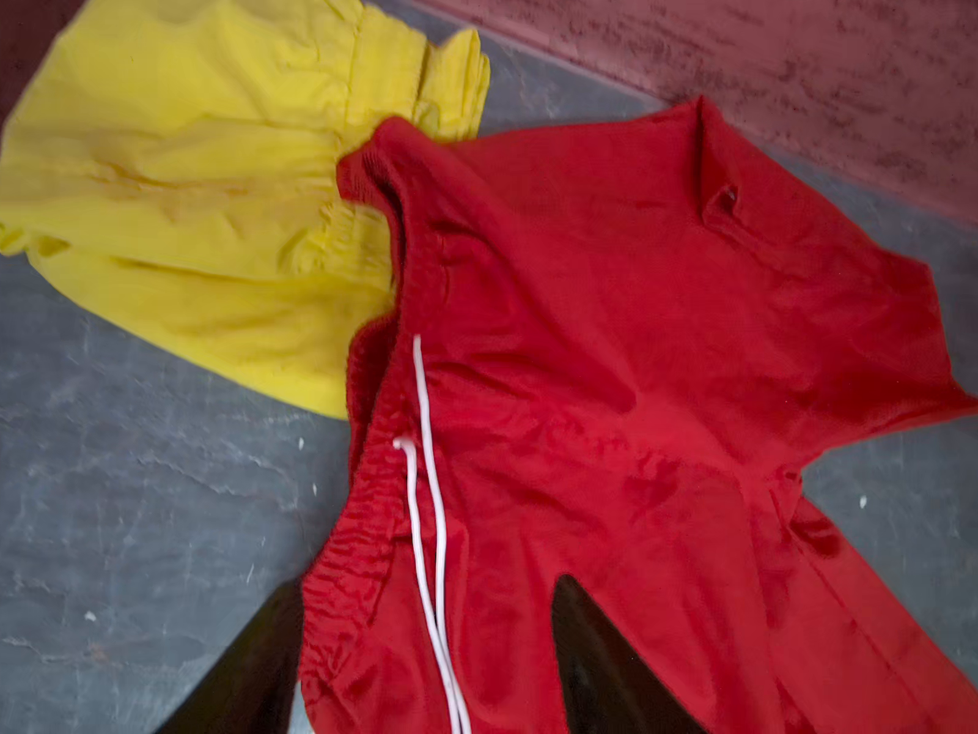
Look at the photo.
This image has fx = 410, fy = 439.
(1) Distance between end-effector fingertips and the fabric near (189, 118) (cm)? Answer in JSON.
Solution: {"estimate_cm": 32.0}
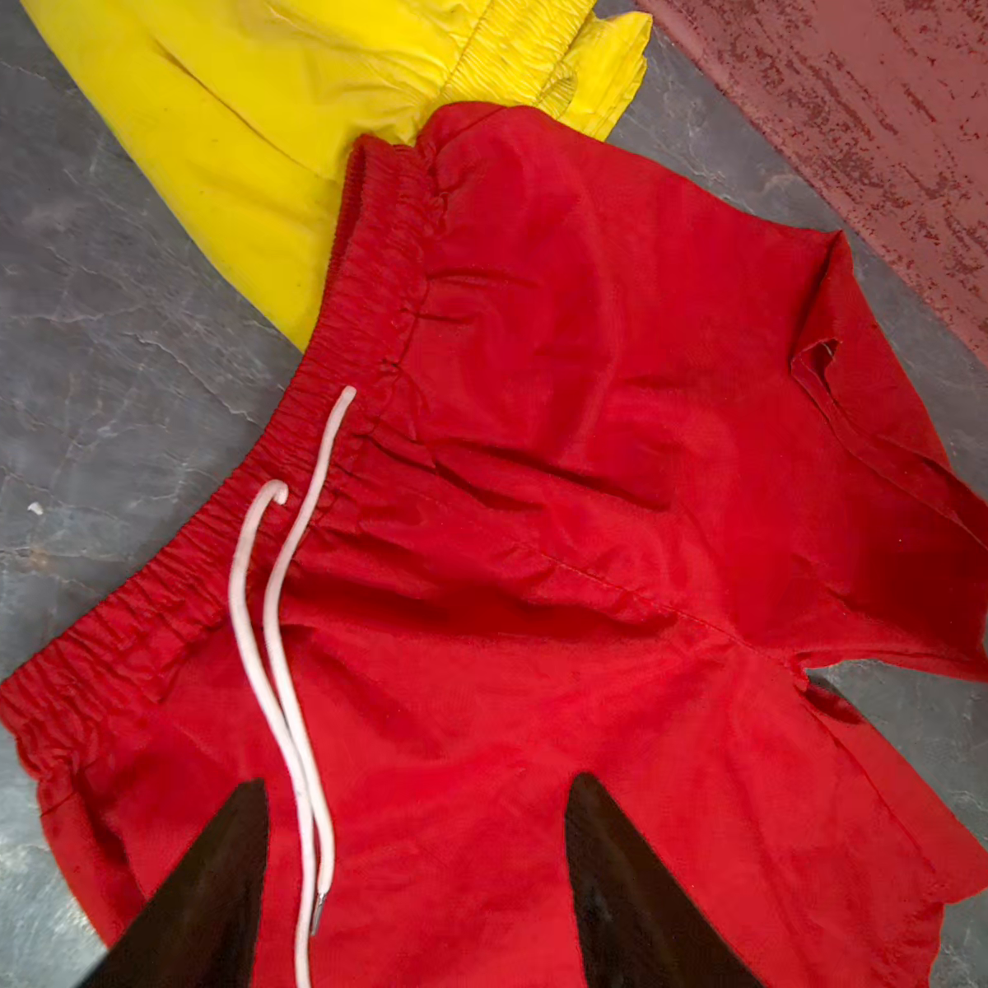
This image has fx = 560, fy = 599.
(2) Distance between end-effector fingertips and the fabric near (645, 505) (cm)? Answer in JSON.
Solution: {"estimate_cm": 25.2}
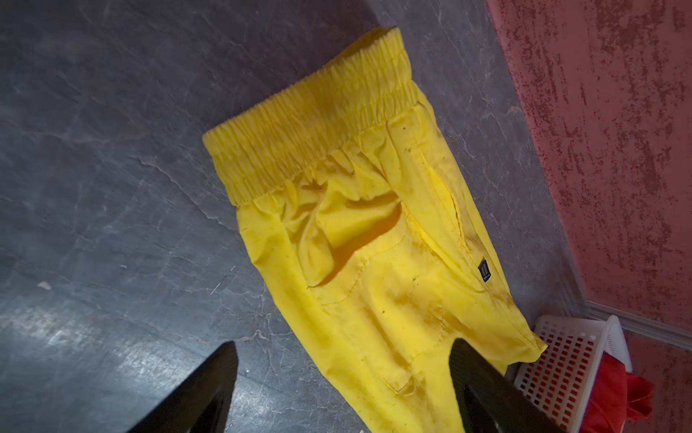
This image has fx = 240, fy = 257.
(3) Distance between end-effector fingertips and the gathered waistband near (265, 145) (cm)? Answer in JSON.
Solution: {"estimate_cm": 12.2}
